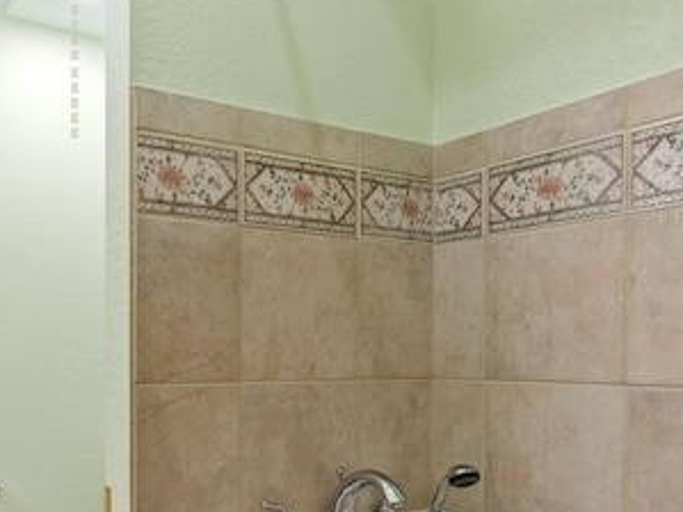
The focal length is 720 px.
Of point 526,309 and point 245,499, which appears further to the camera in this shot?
point 526,309

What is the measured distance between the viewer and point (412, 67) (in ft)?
6.49

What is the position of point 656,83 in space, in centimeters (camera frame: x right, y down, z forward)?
(60, -33, 160)

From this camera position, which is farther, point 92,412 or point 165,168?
point 92,412

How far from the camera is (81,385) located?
2.76 metres

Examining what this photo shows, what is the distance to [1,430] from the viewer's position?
253cm

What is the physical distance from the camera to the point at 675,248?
60.4 inches

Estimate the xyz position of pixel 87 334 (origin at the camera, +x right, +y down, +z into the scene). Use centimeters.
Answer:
(-104, 32, 282)

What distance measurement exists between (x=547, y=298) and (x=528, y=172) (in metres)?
0.30

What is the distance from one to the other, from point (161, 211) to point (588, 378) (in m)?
0.96

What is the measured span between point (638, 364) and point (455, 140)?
0.72 meters

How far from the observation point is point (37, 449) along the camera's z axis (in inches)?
103

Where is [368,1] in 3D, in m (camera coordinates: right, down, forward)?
(0.05, -0.61, 1.88)

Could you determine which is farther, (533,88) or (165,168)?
(533,88)

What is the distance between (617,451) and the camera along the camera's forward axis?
156cm

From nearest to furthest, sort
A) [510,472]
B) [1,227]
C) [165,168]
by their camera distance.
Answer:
[165,168]
[510,472]
[1,227]

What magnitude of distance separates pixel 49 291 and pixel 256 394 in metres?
1.55

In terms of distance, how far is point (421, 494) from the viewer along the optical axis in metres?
1.83

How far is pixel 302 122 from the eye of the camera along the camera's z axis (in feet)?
5.63

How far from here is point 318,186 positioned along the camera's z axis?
172 cm

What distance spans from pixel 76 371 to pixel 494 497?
5.73 ft

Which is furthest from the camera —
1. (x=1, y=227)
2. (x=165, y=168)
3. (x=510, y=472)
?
(x=1, y=227)

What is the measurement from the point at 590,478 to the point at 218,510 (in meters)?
0.78
